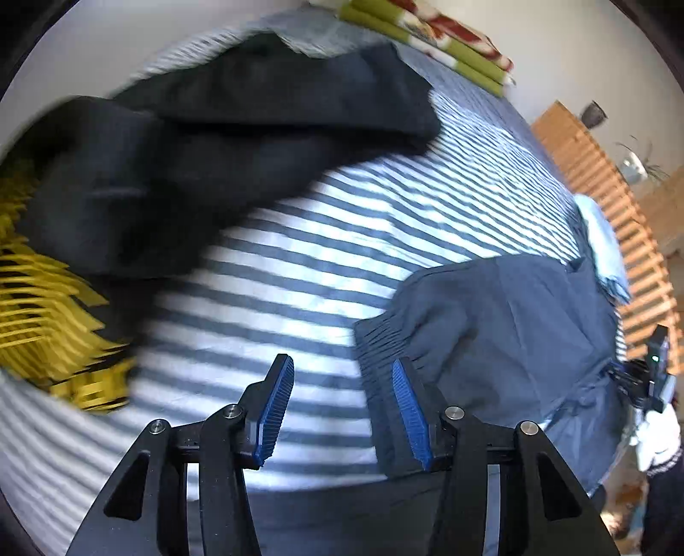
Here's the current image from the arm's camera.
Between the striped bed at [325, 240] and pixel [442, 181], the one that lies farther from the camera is pixel [442, 181].
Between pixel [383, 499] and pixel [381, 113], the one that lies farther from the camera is pixel [381, 113].
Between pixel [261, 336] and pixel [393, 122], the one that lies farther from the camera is pixel [393, 122].
